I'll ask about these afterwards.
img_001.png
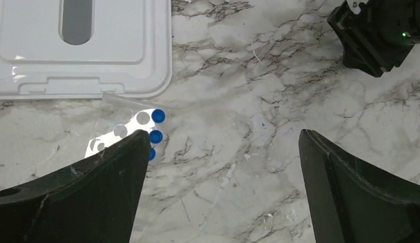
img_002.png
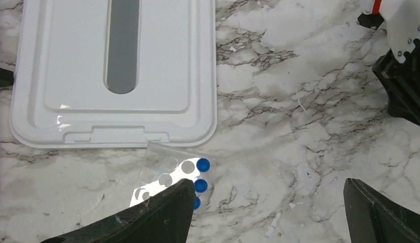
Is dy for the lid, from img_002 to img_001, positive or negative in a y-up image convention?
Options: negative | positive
positive

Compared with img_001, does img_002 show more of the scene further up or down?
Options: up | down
up

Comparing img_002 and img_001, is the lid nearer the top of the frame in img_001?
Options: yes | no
yes

